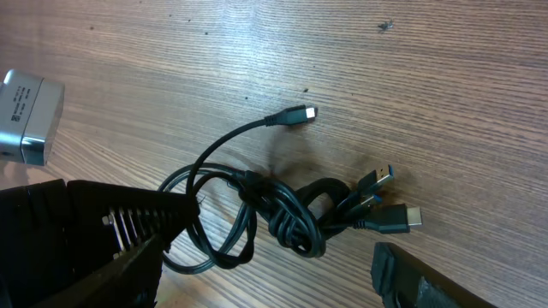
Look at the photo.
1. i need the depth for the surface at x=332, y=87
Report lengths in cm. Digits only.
24.0
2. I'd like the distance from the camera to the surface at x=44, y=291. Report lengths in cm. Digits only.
11.9
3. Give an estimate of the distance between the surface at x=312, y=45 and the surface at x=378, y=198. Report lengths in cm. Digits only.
14.1
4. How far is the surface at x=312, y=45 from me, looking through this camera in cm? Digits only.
24.3
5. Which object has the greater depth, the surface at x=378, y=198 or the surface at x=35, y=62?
surface at x=35, y=62
